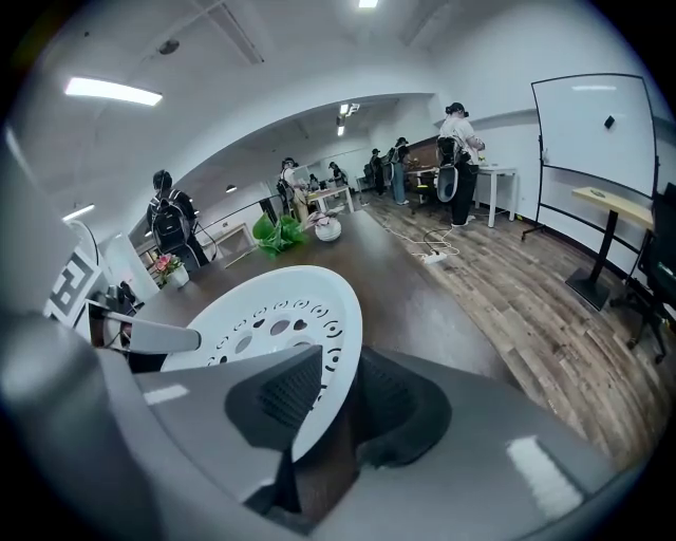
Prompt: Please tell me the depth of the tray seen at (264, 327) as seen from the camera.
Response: That's 15.6 centimeters.

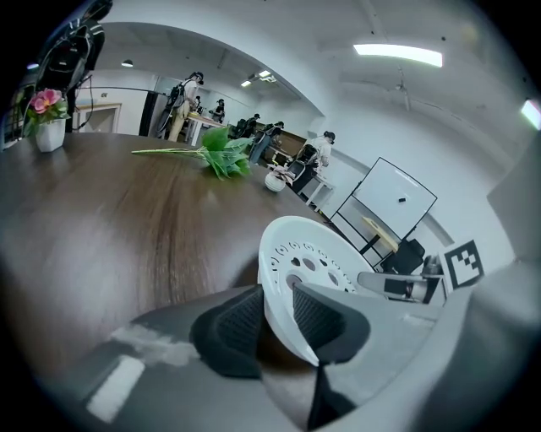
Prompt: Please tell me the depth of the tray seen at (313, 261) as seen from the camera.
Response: That's 19.7 centimeters.

